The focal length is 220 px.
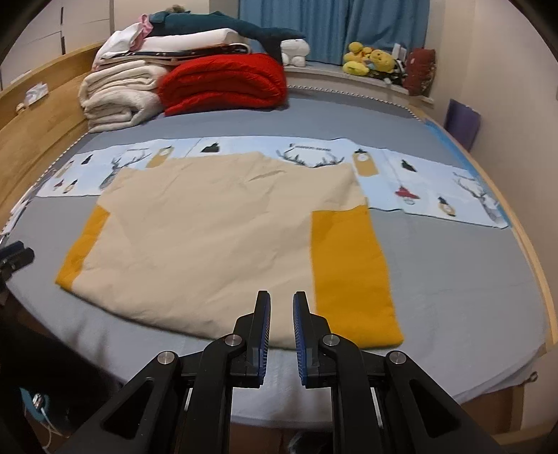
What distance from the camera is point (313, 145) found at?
2.083ft

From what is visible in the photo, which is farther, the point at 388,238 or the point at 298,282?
the point at 388,238

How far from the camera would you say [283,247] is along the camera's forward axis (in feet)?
1.05

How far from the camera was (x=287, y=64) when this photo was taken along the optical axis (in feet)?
3.64

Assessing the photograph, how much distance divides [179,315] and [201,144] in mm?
565

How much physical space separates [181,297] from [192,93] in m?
0.90

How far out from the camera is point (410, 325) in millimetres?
271

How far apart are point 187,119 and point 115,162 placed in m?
0.36

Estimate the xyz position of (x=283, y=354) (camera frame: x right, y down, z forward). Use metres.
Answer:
(0.005, 0.164, 0.252)

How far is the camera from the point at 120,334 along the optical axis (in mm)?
245

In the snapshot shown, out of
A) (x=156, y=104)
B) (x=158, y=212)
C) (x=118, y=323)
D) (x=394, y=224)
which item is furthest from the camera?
(x=156, y=104)

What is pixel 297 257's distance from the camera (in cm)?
31.4

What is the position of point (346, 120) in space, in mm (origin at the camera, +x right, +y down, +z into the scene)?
(282, -452, 821)

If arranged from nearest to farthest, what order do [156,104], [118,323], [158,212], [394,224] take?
[118,323]
[158,212]
[394,224]
[156,104]

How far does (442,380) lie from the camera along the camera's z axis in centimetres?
20.2

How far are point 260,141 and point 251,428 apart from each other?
691 millimetres

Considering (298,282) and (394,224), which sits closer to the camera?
(298,282)

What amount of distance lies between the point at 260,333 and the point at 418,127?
1.21 metres

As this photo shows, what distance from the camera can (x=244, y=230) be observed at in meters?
0.33

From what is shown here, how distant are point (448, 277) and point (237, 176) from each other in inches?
17.97

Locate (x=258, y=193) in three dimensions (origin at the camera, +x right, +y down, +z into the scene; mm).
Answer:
(-34, -56, 365)

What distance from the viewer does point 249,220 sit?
0.33 meters

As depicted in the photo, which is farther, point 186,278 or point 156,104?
point 156,104
